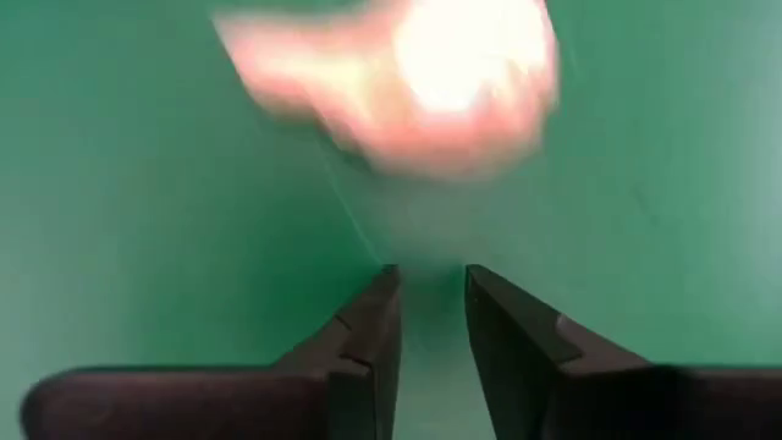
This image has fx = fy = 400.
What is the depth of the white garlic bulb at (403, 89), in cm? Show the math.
True size ≈ 9.2 cm
Edges: (246, 89), (556, 89)
Apparent size = 556 - 246 = 310 px
Depth = focal length * true size / apparent size = 400 * 9.2 / 310 = 11.9 cm
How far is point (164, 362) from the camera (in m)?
0.103
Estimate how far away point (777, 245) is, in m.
0.135
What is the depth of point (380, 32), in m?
0.113
